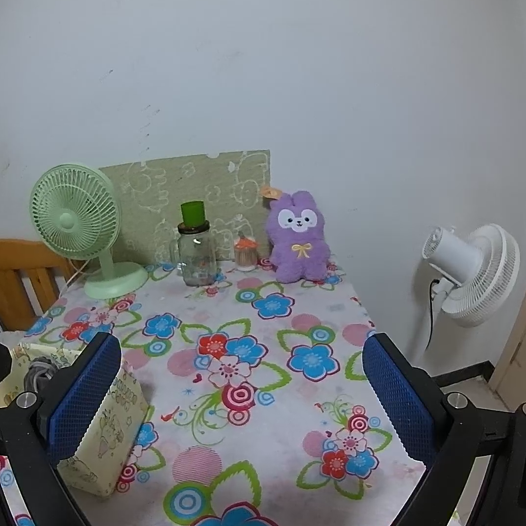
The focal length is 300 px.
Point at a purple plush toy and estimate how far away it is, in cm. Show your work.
Location: (296, 223)
Edges: (271, 241), (323, 233)
Size in pixels = sqrt((323 - 271)^2 + (241 - 233)^2) = 53 px
Physical size: about 12.2 cm
Distance = focal length * physical size / size in pixels = 300 * 12.2 / 53 = 69.1 cm
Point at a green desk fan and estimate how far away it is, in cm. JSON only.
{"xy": [75, 212], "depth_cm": 53.9}
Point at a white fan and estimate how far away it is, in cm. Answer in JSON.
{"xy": [478, 267], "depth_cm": 59.1}
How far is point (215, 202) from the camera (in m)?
0.767
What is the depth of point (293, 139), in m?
0.702
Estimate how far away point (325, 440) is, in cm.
30.1
